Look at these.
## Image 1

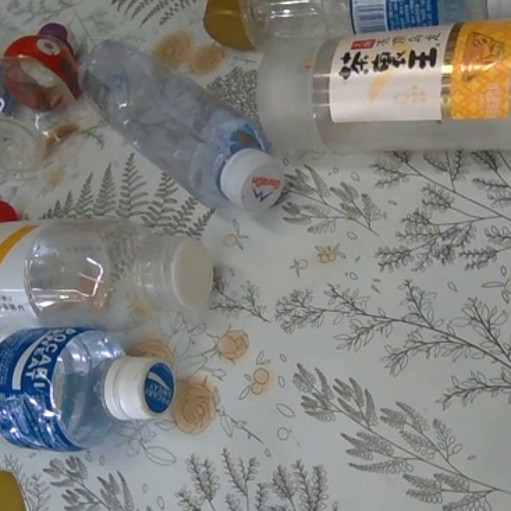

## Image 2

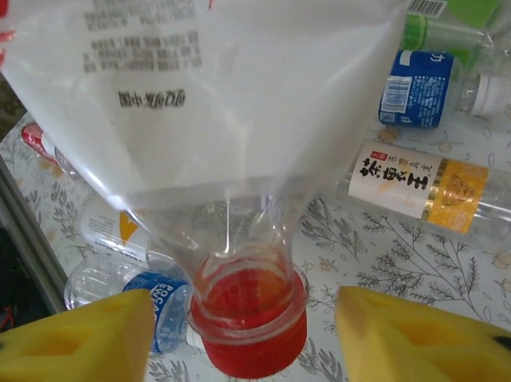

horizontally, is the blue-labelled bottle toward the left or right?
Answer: right
